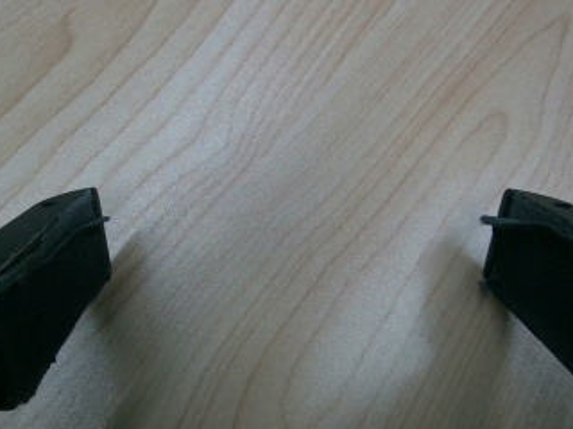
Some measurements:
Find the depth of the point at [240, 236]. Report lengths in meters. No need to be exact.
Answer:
0.10
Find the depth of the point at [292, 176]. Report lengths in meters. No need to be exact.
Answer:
0.11
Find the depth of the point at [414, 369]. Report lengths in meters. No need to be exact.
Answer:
0.09
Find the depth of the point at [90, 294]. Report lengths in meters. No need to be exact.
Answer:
0.07
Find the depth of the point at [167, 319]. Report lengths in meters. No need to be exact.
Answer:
0.09
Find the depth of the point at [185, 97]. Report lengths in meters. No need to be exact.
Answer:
0.11
